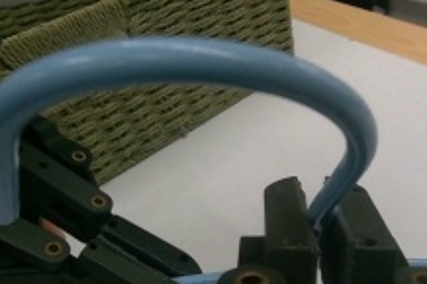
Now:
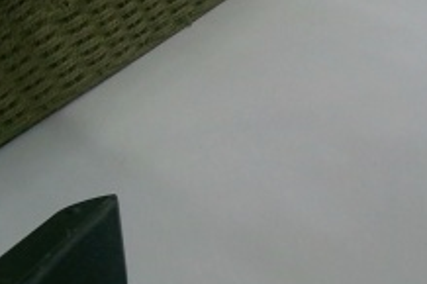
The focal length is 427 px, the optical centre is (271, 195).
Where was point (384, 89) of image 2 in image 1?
[414, 252]
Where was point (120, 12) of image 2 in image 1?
[102, 125]
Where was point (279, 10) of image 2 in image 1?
[288, 128]
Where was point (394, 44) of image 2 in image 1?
[423, 188]
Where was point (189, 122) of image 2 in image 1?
hidden
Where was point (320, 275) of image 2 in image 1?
out of view
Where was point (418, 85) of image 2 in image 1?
out of view
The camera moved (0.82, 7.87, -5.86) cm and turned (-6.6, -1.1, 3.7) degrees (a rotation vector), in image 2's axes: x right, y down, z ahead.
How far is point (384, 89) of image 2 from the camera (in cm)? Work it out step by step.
Match in image 1: (414, 252)
Lens distortion: small
With the camera's turn undone = (414, 252) rotated by (6.6, 1.1, -3.7) degrees = (424, 193)
Parallax in y = 193 - 89 = 104 px
Pixels from centre = 193 - 195 = -2 px
Depth = (focal length * move down - pixels from centre * move ahead) / parallax = (427 * 7.87 - (-2) * (-5.86)) / 104 = (3360.49 - 11.72) / 104 = 3348.77 / 104 = 32.2 cm
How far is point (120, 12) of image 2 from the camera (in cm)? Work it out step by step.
Match in image 1: (102, 125)
Lens distortion: small
With the camera's turn undone = (102, 125) rotated by (6.6, 1.1, -3.7) degrees = (102, 85)
Parallax in y = 85 - 12 = 73 px
Pixels from centre = 85 - 195 = -110 px
Depth = (focal length * move down - pixels from centre * move ahead) / parallax = (427 * 7.87 - (-110) * (-5.86)) / 73 = (3360.49 - 644.6) / 73 = 2715.89 / 73 = 37.2 cm
